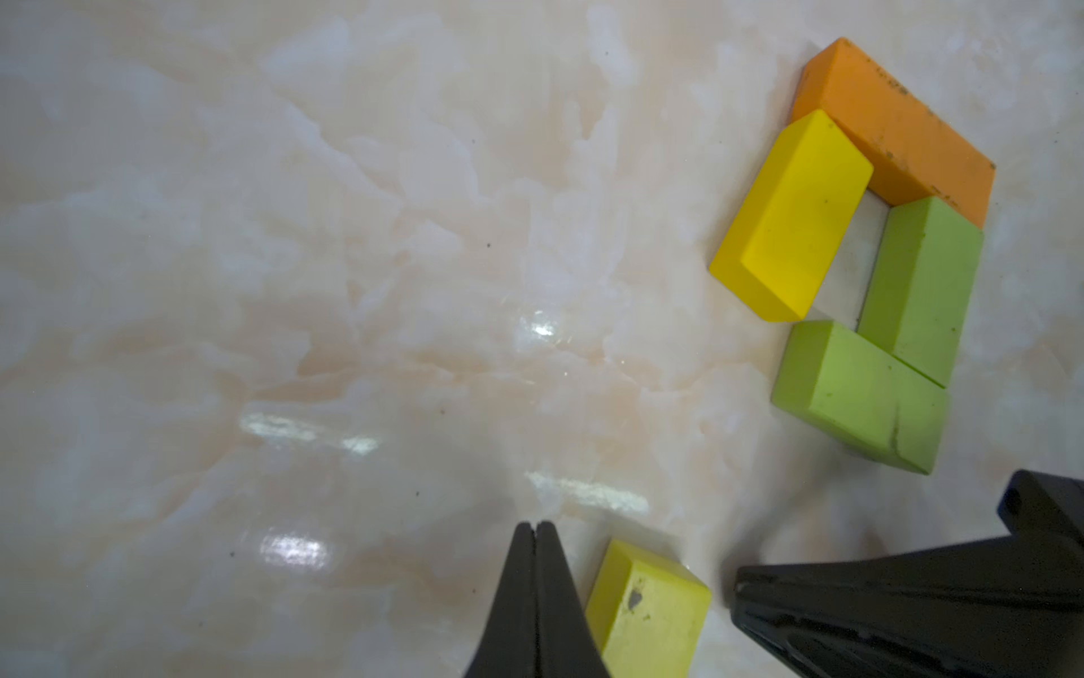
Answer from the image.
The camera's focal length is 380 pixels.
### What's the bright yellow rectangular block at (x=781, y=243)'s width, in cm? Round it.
I'd estimate 3 cm.

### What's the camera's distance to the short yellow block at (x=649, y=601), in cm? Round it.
It's roughly 10 cm from the lens.

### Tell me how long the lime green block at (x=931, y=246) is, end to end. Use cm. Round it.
I'd say 6 cm.

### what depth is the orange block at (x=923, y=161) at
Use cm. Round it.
Somewhere near 14 cm.

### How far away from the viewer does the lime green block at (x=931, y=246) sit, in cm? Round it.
That's 14 cm.

